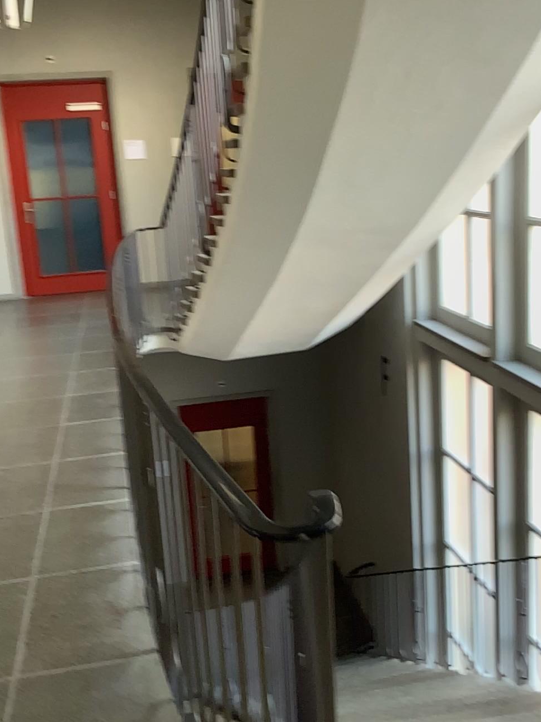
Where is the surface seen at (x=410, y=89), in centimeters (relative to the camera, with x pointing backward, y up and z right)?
(-396, 121, 63)

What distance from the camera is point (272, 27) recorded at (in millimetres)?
3708

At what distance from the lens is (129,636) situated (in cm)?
293

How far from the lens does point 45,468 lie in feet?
15.0

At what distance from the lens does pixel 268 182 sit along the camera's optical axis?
469cm

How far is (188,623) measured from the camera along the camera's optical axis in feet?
6.82

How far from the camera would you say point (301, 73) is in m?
3.84

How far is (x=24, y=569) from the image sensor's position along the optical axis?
3466mm

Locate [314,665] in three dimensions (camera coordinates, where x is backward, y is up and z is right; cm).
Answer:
(-164, -55, 8)

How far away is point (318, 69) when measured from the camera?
12.4 feet

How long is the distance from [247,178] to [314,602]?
338 cm

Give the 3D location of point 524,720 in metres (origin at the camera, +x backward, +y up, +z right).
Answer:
(-4.24, -1.69, 1.20)

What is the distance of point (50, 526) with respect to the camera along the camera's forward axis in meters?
3.84
